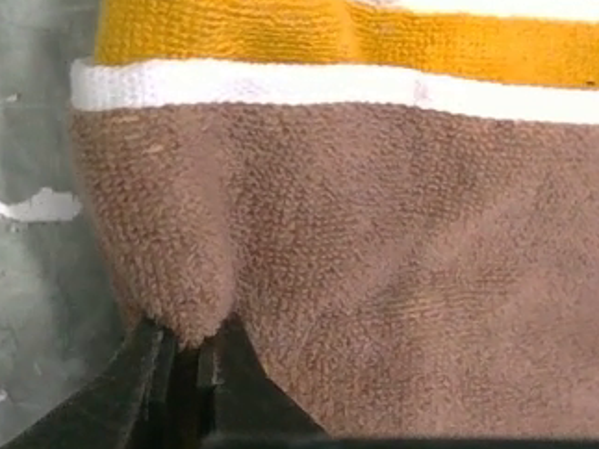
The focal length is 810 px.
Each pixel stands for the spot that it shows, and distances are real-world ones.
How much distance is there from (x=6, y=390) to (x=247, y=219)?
5.6 centimetres

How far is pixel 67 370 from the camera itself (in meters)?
0.150

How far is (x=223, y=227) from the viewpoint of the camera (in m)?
0.137

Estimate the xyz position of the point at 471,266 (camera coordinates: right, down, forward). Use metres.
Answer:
(0.035, 0.009, 0.171)

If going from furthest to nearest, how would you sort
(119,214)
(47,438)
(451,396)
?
(451,396)
(119,214)
(47,438)

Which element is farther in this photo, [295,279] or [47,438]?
[295,279]

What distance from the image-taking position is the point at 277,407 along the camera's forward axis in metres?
0.094

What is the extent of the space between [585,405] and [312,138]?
0.101 meters

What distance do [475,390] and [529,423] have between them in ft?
0.063

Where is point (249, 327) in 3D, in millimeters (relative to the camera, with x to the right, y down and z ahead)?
(-10, 19, 148)

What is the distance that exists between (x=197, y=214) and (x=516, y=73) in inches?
3.07

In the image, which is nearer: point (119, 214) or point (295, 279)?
point (119, 214)

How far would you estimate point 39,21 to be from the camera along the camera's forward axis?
130 millimetres

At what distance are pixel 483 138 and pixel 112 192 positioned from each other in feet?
0.258

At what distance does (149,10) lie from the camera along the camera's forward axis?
12.4 cm

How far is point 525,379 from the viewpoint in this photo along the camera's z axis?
18.5 centimetres

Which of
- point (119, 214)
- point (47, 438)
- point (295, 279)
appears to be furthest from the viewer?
point (295, 279)

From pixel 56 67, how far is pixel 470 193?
8.5 cm

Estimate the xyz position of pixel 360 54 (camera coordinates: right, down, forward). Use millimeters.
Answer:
(11, -31, 149)

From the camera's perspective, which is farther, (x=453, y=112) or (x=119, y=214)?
(x=453, y=112)

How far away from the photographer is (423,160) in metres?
0.159

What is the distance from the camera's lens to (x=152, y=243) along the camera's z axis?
12.8 centimetres

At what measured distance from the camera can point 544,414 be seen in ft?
0.622
